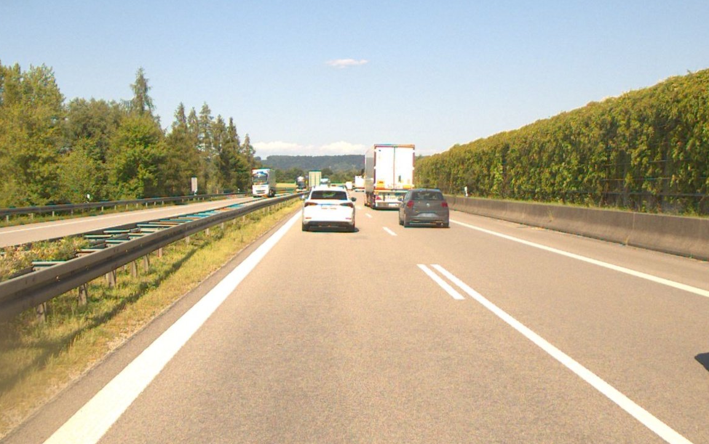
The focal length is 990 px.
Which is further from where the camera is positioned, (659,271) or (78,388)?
(659,271)

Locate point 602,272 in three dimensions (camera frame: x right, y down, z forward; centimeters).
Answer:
(438, 85, 1763)

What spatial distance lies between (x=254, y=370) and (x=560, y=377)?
245 centimetres

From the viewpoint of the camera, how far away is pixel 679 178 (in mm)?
29787

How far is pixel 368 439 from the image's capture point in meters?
6.00

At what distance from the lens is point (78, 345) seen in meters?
8.96

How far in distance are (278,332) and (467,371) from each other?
252cm

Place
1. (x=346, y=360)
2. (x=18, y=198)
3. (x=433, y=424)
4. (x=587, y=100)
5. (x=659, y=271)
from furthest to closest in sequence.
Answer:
(x=18, y=198), (x=587, y=100), (x=659, y=271), (x=346, y=360), (x=433, y=424)

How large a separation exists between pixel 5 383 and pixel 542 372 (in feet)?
13.6

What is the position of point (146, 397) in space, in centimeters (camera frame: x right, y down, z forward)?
(-148, 118, 707)

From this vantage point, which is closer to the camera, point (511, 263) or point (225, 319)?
point (225, 319)

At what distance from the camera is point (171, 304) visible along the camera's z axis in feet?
40.6

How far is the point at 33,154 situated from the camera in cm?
5817

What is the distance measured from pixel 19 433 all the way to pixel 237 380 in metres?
2.05

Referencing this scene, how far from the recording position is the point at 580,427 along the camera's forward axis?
6294mm

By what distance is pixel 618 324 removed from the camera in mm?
11059

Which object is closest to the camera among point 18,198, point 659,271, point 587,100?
point 659,271

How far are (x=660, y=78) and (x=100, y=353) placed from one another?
26.0m

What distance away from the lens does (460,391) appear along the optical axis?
7.44m

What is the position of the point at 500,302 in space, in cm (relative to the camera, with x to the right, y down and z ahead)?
(190, 99, 1302)

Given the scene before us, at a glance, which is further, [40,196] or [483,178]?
[483,178]

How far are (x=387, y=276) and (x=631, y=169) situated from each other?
20.3m

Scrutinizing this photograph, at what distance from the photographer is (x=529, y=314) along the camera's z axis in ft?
38.7
